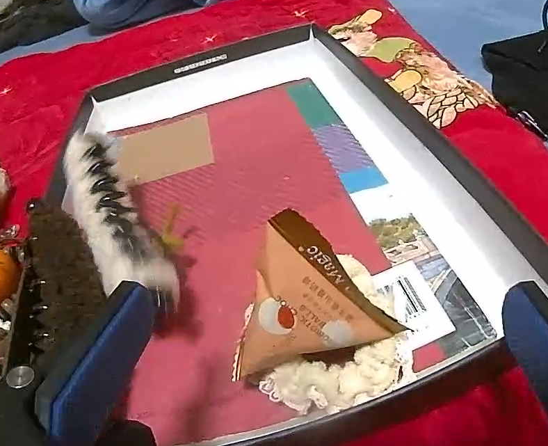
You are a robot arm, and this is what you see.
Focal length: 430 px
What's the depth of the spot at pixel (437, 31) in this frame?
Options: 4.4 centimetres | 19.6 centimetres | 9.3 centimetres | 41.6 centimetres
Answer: 41.6 centimetres
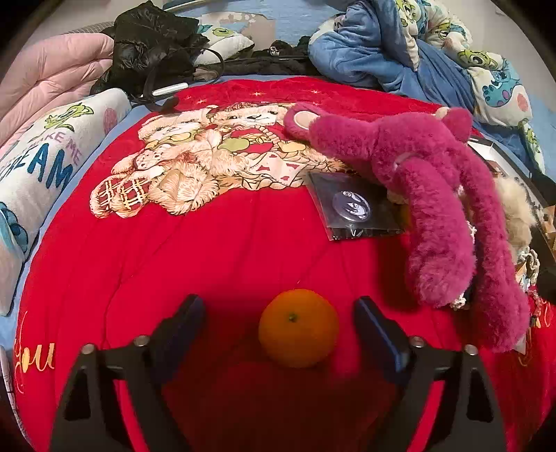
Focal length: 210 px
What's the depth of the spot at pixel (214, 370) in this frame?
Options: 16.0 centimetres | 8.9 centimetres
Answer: 8.9 centimetres
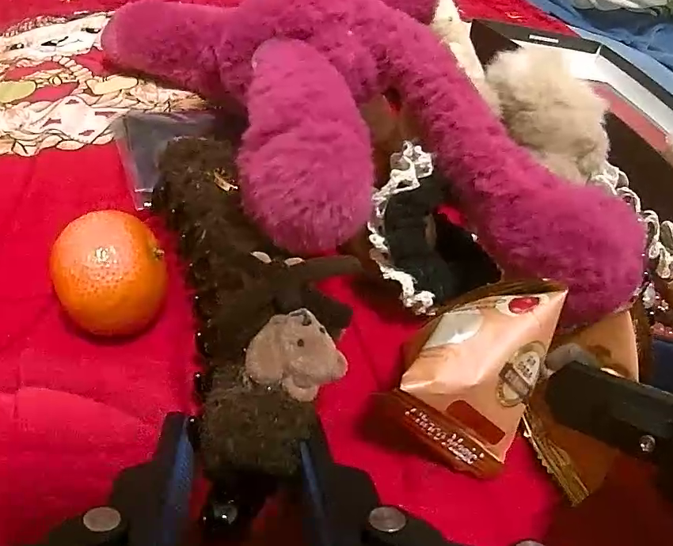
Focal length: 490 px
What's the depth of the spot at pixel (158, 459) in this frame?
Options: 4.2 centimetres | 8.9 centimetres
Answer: 8.9 centimetres
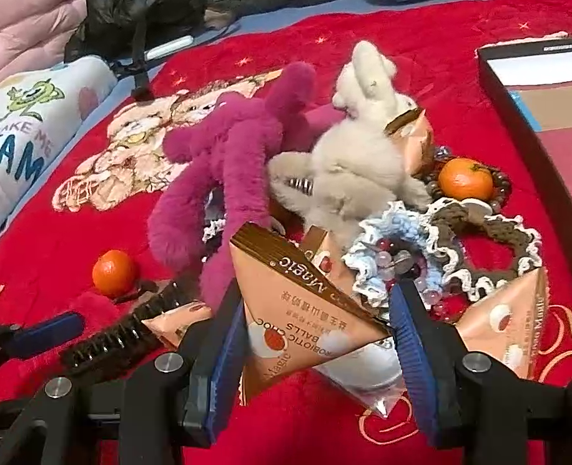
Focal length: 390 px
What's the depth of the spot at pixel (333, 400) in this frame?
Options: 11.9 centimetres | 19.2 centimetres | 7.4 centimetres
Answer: 19.2 centimetres
